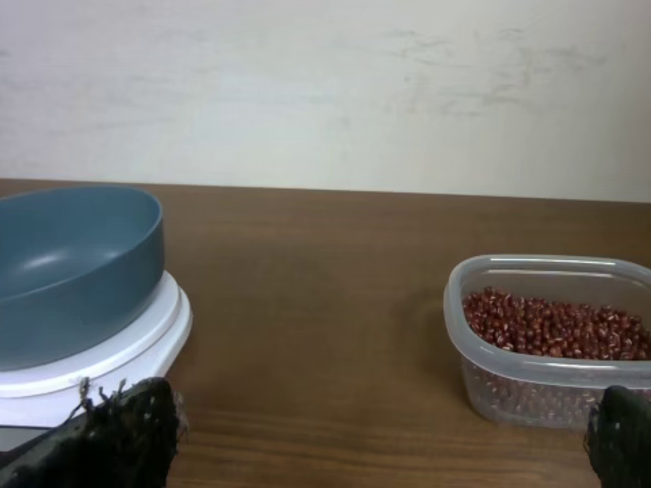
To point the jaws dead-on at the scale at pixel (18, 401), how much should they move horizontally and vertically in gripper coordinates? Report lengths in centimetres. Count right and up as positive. [-23.1, -13.1]
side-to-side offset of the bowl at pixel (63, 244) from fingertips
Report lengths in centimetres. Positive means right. -27.3
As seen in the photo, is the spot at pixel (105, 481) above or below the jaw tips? below
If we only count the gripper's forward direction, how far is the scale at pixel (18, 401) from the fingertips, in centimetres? 13.2
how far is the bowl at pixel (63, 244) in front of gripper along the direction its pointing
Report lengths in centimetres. 25.6
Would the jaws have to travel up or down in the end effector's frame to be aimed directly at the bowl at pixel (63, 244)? down
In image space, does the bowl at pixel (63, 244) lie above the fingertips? yes
